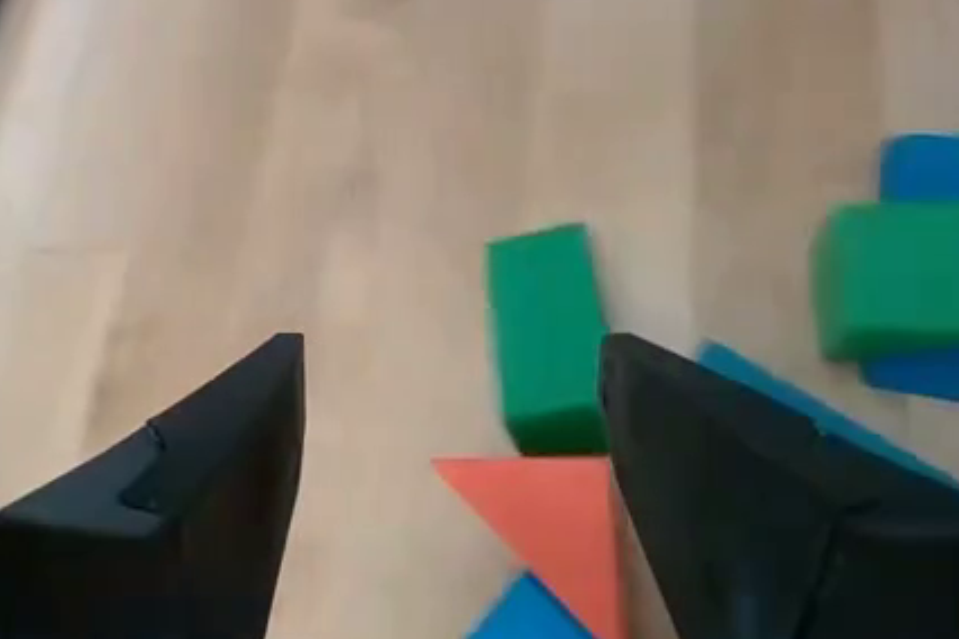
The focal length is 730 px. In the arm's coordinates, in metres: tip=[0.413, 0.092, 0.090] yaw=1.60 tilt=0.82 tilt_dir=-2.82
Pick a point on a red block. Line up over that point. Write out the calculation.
Red block: pixel (543, 502)
Going straight down, the gripper lands at: (516, 451)
Error right in the picture ≈ 0.005 m
Error up in the picture ≈ -0.012 m
Picture right, in the arm's axes = (cos(yaw), sin(yaw)) = (cos(1.60), sin(1.60)) = (-0.029, 1.000)
Picture up, in the arm's axes = (-sin(yaw), cos(yaw)) = (-1.000, -0.029)
Move = error right × picture right + error up × picture up = 0.005 × (-0.029, 1.000) + (-0.012) × (-1.000, -0.029) = (0.012, 0.005) m
Goal = tip + move = (0.413, 0.092) + (0.012, 0.005) = (0.425, 0.097) m
Length of the move = √(0.012² + 0.005²) = 0.013 m
Lined up before moving (within 0.02 m)? 0.013 < 0.02, so yes
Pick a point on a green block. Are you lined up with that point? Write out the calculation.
Green block: pixel (541, 336)
Going straight down, the gripper lands at: (516, 451)
Error right in the picture ≈ 0.007 m
Error up in the picture ≈ 0.030 m
Picture right, in the arm's axes = (cos(yaw), sin(yaw)) = (cos(1.60), sin(1.60)) = (-0.029, 1.000)
Picture up, in the arm's axes = (-sin(yaw), cos(yaw)) = (-1.000, -0.029)
Move = error right × picture right + error up × picture up = 0.007 × (-0.029, 1.000) + 0.030 × (-1.000, -0.029) = (-0.030, 0.006) m
Goal = tip + move = (0.413, 0.092) + (-0.030, 0.006) = (0.383, 0.098) m
Length of the move = √((-0.030)² + 0.006²) = 0.031 m
Lined up (within 0.02 m)? 0.031 ≥ 0.02, so no
